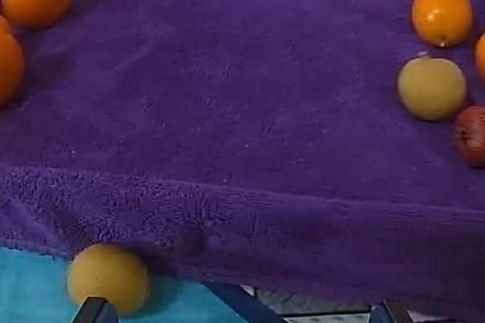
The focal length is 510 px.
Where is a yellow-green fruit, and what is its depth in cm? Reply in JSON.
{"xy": [112, 274], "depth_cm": 14.5}
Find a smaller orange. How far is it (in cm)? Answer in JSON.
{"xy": [441, 6], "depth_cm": 21.9}
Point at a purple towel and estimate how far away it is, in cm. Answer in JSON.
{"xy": [213, 118], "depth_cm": 20.4}
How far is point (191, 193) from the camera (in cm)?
13.9
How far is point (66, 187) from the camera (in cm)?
14.4
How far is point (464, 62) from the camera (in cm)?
22.0
